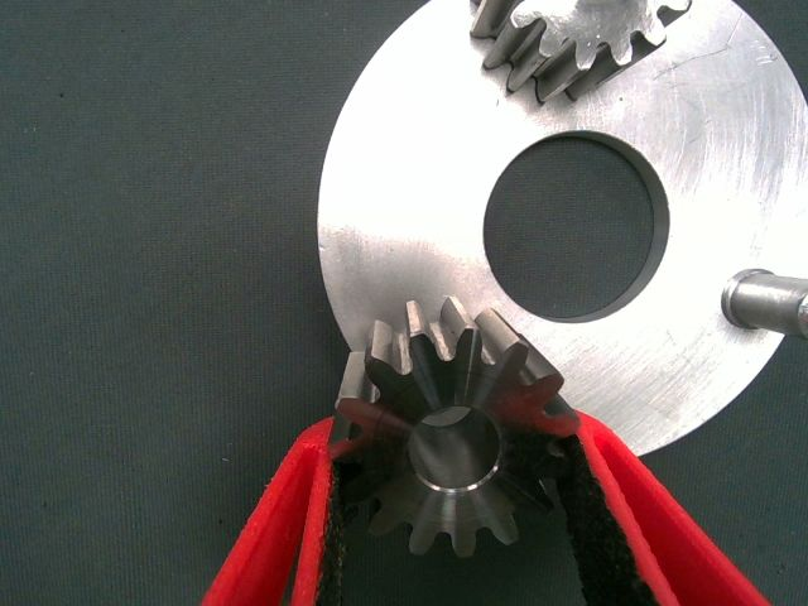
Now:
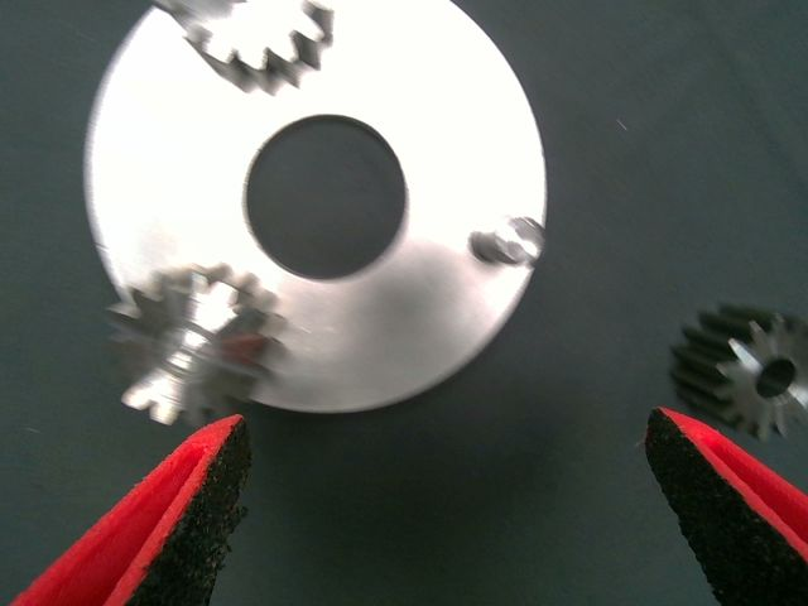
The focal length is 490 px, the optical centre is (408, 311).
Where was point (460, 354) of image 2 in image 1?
[684, 421]
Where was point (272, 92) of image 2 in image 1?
[541, 100]
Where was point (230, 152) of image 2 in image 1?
[477, 162]
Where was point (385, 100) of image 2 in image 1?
[660, 124]
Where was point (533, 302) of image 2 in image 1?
[770, 371]
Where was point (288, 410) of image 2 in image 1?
hidden
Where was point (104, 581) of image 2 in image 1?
on the gripper
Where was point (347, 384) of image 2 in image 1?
hidden
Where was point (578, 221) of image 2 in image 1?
out of view
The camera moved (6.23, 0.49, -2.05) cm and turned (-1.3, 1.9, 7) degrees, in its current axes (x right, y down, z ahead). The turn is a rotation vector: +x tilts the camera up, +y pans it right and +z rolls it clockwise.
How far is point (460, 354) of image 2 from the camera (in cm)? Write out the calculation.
Match in image 1: (684, 421)
Lens distortion: small
Without the rotation = (684, 421) rotated by (1.3, -1.9, -7) degrees = (672, 375)
Disparity in x = 672 − 460 = 212 px
Pixels from centre = 672 − 408 = 264 px
Depth = (focal length × move right − pixels from centre × move ahead) ÷ disparity = (490 × 6.23 − 264 × (-2.05)) ÷ 212 = (3052.7 − (-541.2)) ÷ 212 = 3593.9 ÷ 212 = 17.0 cm
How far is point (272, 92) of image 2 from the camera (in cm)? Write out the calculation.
Match in image 1: (541, 100)
Lens distortion: small
Without the rotation = (541, 100) rotated by (1.3, -1.9, -7) degrees = (498, 75)
Disparity in x = 498 − 272 = 226 px
Pixels from centre = 498 − 408 = 90 px
Depth = (focal length × move right − pixels from centre × move ahead) ÷ disparity = (490 × 6.23 − 90 × (-2.05)) ÷ 226 = (3052.7 − (-184.5)) ÷ 226 = 3237.2 ÷ 226 = 14.3 cm
